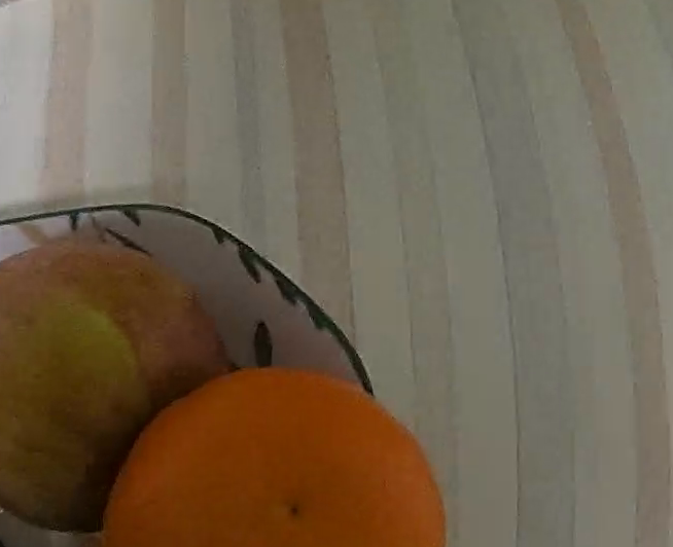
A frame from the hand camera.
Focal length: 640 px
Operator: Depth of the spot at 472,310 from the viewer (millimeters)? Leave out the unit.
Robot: 178
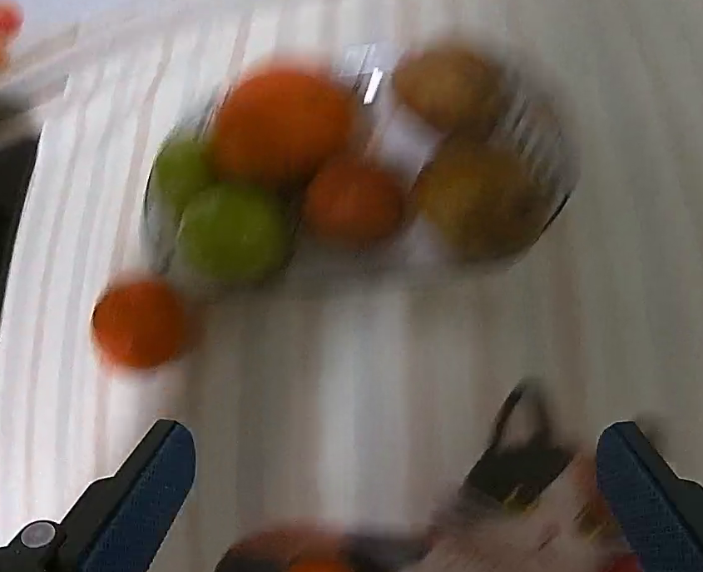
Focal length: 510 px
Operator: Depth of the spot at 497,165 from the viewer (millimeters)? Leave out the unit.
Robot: 235
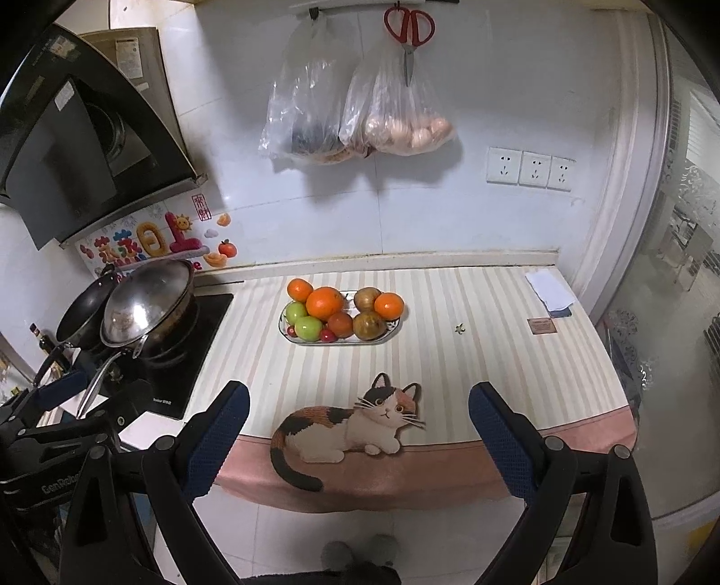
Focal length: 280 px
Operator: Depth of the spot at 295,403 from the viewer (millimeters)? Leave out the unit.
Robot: 509
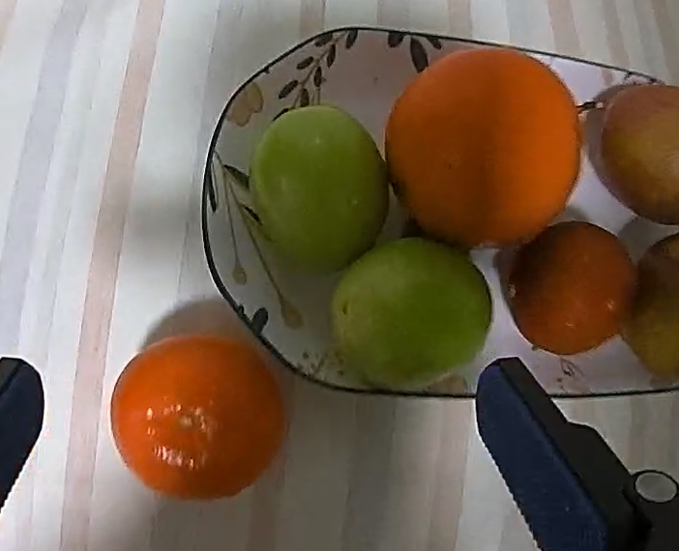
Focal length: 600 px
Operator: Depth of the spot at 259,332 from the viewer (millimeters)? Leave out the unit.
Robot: 223
